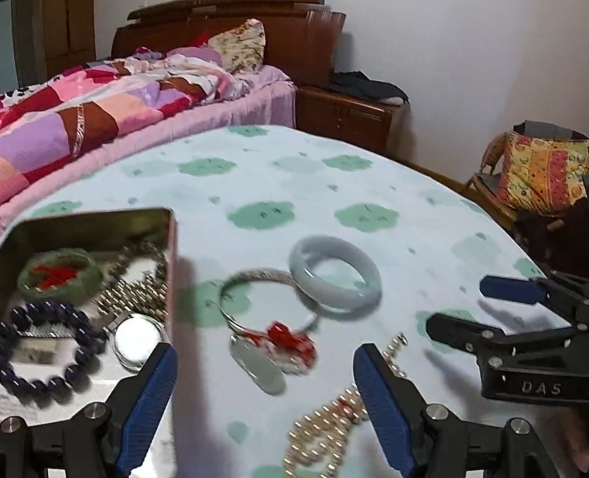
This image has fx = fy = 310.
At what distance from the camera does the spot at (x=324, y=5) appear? 1476 mm or so.
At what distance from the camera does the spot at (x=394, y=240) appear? 290 mm or so.
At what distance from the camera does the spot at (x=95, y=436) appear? 53 mm or so.
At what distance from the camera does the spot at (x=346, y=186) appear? 357 mm or so.
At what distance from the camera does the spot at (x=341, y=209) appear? 320 mm or so.
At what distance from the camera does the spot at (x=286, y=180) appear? 353 mm or so.
